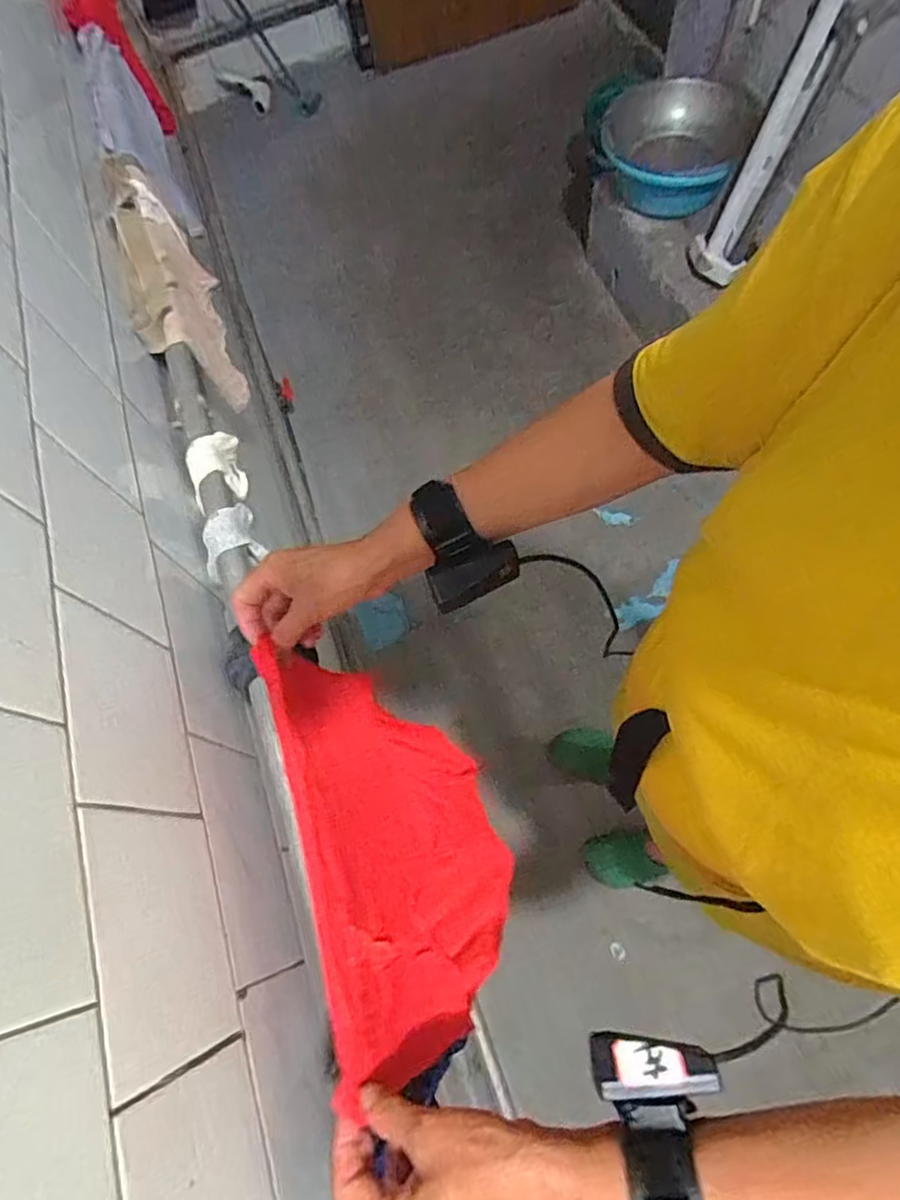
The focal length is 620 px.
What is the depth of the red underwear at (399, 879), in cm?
57.0
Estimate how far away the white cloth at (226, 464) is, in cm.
78.4
